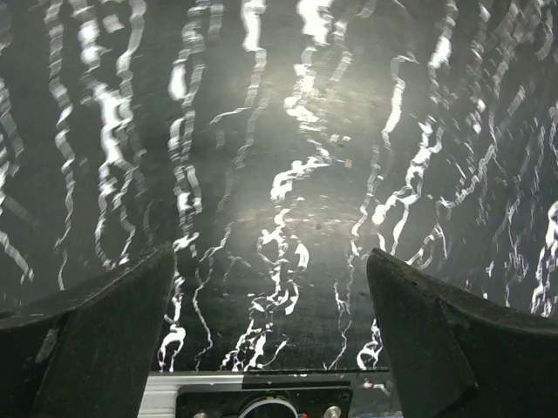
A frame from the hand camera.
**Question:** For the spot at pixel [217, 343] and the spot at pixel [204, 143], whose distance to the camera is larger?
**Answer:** the spot at pixel [217, 343]

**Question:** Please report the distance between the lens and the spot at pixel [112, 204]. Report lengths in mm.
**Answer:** approx. 299 millimeters

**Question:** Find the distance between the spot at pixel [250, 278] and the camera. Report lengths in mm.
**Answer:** approx. 339 millimeters

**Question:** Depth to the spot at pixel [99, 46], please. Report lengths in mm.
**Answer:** approx. 267 millimeters

